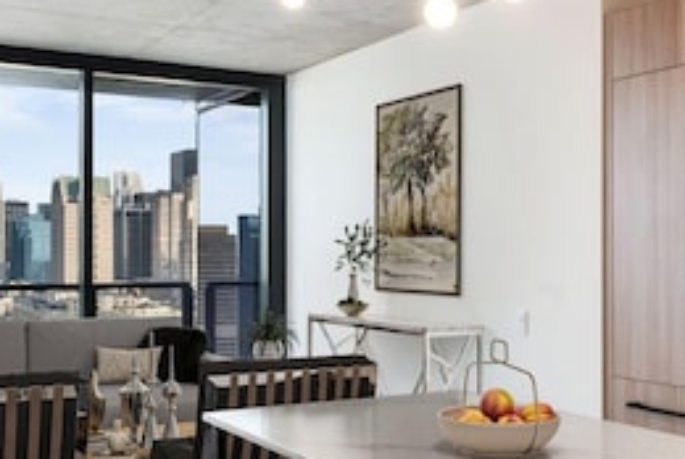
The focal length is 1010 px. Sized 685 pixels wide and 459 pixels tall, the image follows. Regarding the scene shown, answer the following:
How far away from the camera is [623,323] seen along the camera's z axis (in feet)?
13.8

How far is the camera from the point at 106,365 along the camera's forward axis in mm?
6208

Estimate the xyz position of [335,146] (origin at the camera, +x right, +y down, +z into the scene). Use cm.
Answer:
(-3, -55, 681)

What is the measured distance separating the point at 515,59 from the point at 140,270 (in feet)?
11.4

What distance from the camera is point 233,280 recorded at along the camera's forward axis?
302 inches

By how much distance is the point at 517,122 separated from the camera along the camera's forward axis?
16.3ft

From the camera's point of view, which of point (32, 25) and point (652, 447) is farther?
point (32, 25)

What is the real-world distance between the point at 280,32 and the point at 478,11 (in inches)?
54.6

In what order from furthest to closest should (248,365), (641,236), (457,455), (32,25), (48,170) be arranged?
(48,170) → (32,25) → (641,236) → (248,365) → (457,455)

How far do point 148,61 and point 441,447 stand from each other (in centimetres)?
528

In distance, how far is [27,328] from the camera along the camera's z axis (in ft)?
20.7

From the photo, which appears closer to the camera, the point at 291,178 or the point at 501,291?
the point at 501,291

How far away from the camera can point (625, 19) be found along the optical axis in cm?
422

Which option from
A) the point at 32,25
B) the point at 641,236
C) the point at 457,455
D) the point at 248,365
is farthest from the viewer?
the point at 32,25

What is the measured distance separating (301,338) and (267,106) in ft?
5.65

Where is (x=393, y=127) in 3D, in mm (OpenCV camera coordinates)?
(316, -604, 6066)

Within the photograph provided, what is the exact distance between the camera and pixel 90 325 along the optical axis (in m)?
6.48

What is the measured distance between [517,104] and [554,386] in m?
1.39

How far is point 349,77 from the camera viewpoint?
21.8 ft

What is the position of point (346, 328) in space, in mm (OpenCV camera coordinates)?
(35, 644, 6604)

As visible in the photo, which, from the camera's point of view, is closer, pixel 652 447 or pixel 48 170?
pixel 652 447

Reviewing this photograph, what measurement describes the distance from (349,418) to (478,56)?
2.97 metres

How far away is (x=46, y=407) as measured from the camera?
3.45 m
